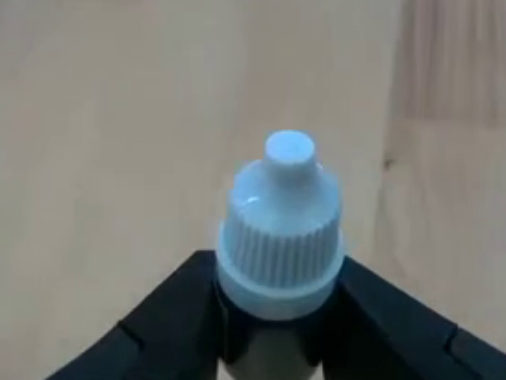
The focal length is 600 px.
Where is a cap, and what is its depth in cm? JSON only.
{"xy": [280, 240], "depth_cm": 7.3}
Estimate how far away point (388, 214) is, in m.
0.17
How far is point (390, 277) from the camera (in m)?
0.17
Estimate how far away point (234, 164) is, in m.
0.19
